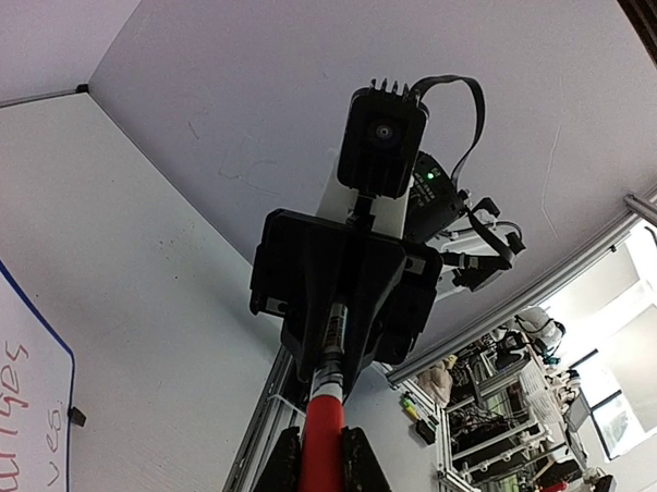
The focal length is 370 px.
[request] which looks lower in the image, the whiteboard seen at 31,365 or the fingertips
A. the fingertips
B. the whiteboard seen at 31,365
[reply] A
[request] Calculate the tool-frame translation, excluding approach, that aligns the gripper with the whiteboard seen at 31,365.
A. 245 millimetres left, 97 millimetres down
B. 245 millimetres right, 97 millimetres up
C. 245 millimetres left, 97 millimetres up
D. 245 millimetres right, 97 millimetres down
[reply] A
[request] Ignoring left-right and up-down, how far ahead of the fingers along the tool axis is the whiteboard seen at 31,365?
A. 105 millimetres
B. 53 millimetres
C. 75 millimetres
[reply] A
